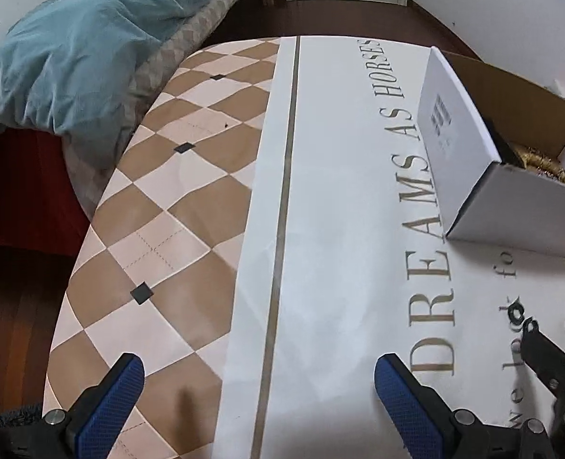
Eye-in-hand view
Q: What is the distance between the camera and pixel (x=208, y=394)?
Options: 12.7 cm | 23.6 cm
A: 12.7 cm
Q: How far would I have to move to get from pixel (x=301, y=207) to pixel (x=85, y=385) in a straight line?
Options: 17.8 cm | 9.4 cm
A: 17.8 cm
Q: From this vantage point, how far off is pixel (x=85, y=385)?
Options: 4.8 cm | 13.0 cm | 7.9 cm
A: 13.0 cm
Q: distance camera pixel (x=73, y=385)
Options: 12.9 cm | 21.2 cm | 4.8 cm | 7.9 cm
A: 12.9 cm
Q: Hey, which is nearer the camera, pixel (x=284, y=272) or pixel (x=37, y=244)?
Options: pixel (x=284, y=272) | pixel (x=37, y=244)
A: pixel (x=284, y=272)
Q: Is distance camera to pixel (x=425, y=214) smaller than 30 cm?
Options: Yes | No
A: Yes
